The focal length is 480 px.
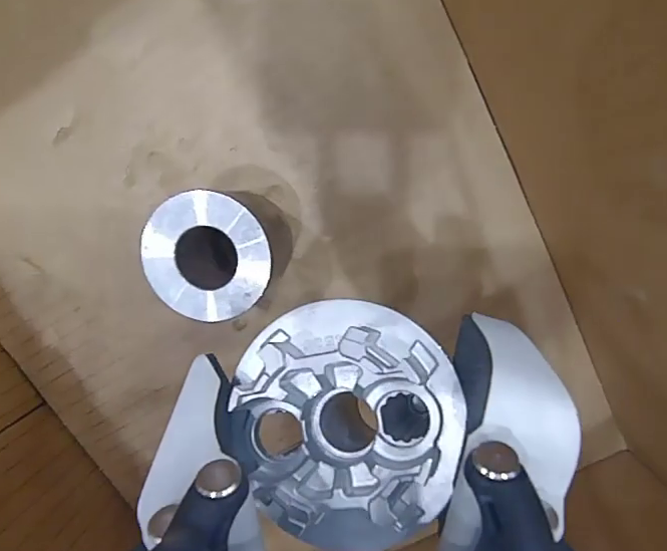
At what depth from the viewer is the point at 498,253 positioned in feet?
0.63

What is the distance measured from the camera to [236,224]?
0.482 feet

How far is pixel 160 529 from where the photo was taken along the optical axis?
82mm

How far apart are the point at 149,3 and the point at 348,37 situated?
0.07 m

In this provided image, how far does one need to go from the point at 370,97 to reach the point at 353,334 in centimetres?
10.9

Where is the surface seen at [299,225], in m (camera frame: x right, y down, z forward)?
(-0.014, -0.016, 0.196)

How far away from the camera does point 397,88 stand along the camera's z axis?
185 mm

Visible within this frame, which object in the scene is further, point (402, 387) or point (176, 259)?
point (176, 259)

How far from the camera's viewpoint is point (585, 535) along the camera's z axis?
179 mm

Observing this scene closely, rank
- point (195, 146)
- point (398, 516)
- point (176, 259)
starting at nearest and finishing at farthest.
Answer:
point (398, 516) < point (176, 259) < point (195, 146)

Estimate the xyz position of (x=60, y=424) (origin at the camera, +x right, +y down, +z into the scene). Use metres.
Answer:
(-0.125, 0.070, 0.219)

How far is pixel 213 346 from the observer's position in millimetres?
207

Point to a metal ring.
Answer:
(207, 257)

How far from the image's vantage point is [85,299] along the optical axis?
20.7 centimetres

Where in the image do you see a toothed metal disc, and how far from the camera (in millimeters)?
[329,507], 108 millimeters

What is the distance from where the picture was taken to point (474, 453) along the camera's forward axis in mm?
86

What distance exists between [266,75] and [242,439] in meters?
0.14

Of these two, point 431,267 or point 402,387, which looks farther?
point 431,267

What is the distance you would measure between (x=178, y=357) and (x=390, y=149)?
124 mm
